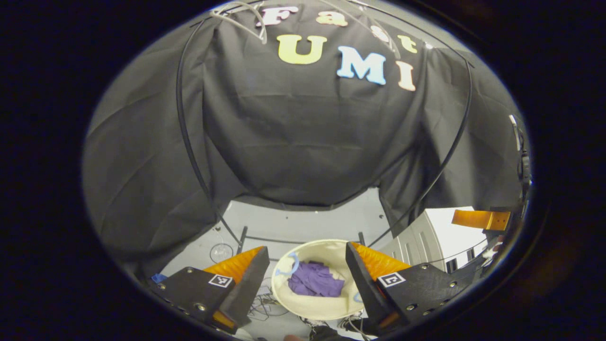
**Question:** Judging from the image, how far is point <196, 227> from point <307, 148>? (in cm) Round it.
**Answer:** ~112 centimetres

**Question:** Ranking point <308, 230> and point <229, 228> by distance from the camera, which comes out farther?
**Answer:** Point <308, 230>

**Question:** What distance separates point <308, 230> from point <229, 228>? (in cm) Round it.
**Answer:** ~61 centimetres

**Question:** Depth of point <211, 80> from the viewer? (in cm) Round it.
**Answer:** ~69 centimetres

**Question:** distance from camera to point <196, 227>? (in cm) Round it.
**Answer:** ~90 centimetres

